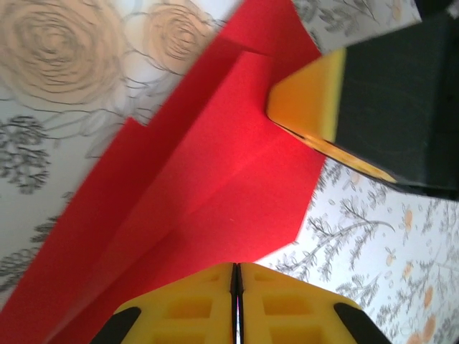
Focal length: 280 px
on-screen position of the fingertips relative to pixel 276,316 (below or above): Above
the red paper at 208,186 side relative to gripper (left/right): Left
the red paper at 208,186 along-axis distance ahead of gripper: 0.034 m
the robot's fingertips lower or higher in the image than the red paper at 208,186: Lower
